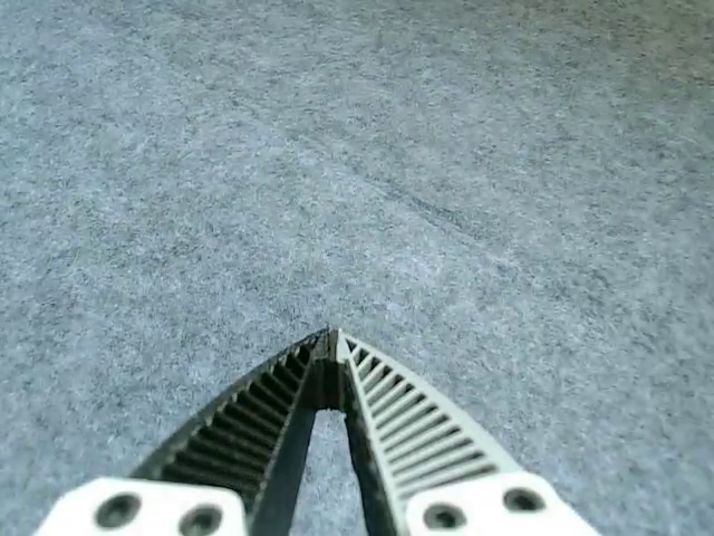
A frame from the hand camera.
Now find how far the spot at pixel 324,89 is from the spot at pixel 375,134.
A. 0.054 m
B. 0.031 m

B. 0.031 m

Compared with the spot at pixel 324,89, is the spot at pixel 380,338 farther from the camera?
A. Yes
B. No

B. No

Out of the spot at pixel 375,134 and the spot at pixel 30,486, which one is the farther away?
A. the spot at pixel 30,486
B. the spot at pixel 375,134

B. the spot at pixel 375,134

How far is the spot at pixel 30,486 away from the spot at pixel 118,102?
A. 0.149 m
B. 0.316 m

A. 0.149 m

Between the spot at pixel 275,226 and the spot at pixel 59,35, which is at greater depth?
A. the spot at pixel 59,35
B. the spot at pixel 275,226

A. the spot at pixel 59,35

Range to the spot at pixel 118,102?
A. 0.214 m
B. 0.373 m

A. 0.214 m

I want to know how far the spot at pixel 380,338 is from the spot at pixel 59,35.
A. 0.340 m
B. 0.201 m

B. 0.201 m

